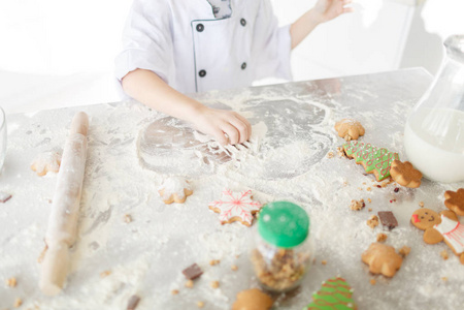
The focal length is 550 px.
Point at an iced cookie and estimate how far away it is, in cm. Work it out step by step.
Location: (371, 158)
Edges: (343, 145), (390, 166)
Apparent size = √((390 - 343)² + (166 - 145)²) = 51 px
Actual size ≈ 9.1 cm
Depth = focal length × actual size / apparent size = 550 × 9.1 / 51 = 98.1 cm
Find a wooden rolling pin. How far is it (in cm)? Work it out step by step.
Location: (64, 209)
Edges: (50, 293), (83, 112)
Apparent size = √((83 - 50)² + (293 - 112)²) = 184 px
Actual size ≈ 28.6 cm
Depth = focal length × actual size / apparent size = 550 × 28.6 / 184 = 85.5 cm
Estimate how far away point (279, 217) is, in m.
0.731
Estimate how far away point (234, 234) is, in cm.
85.2
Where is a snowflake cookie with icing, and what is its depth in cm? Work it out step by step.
Location: (236, 207)
Edges: (208, 206), (260, 209)
Apparent size = √((260 - 208)² + (209 - 206)²) = 52 px
Actual size ≈ 8.3 cm
Depth = focal length × actual size / apparent size = 550 × 8.3 / 52 = 87.8 cm
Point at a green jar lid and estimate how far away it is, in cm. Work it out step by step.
Location: (284, 224)
Edges: (259, 218), (308, 229)
Apparent size = √((308 - 259)² + (229 - 218)²) = 50 px
Actual size ≈ 6.7 cm
Depth = focal length × actual size / apparent size = 550 × 6.7 / 50 = 73.7 cm
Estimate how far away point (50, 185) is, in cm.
93.2
